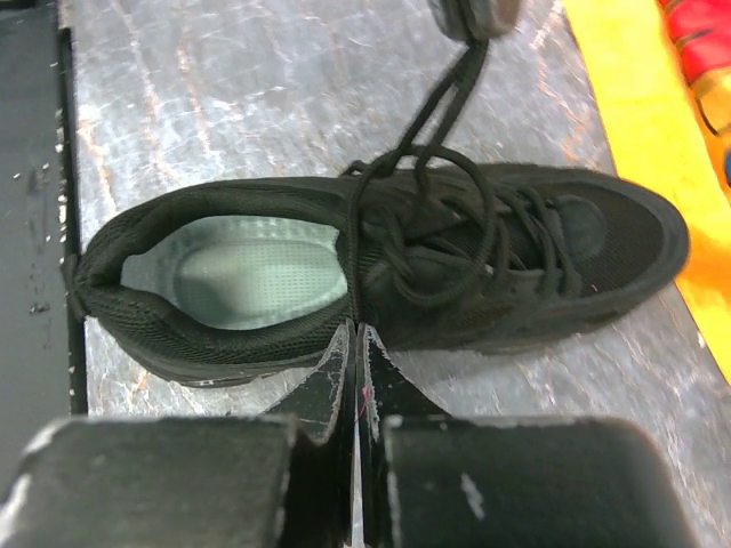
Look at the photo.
Could you check if the spot at (141, 94) is closer to the camera than 21 cm? no
Could you check if the spot at (641, 83) is closer to the camera than 40 cm? yes
Could you check if the spot at (503, 268) is closer to the camera than 30 cm? yes
Could you check if the spot at (564, 142) is closer to the camera than 10 cm? no
Could you check if the spot at (343, 228) is closer to the camera than 40 cm? yes
